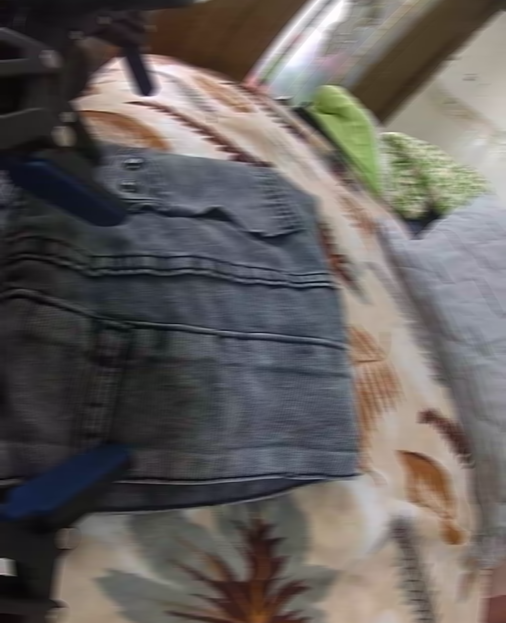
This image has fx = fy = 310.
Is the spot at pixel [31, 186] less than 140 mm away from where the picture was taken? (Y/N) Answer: Y
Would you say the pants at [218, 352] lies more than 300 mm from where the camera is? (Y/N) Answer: N
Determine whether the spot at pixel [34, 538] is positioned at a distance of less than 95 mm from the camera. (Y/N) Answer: Y
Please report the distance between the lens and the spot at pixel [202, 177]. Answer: approximately 204 mm
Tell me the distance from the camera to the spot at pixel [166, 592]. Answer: approximately 90 mm
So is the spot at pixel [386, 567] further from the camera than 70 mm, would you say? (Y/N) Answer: Y
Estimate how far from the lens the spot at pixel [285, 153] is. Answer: approximately 494 mm
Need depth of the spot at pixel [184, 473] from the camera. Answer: approximately 111 mm
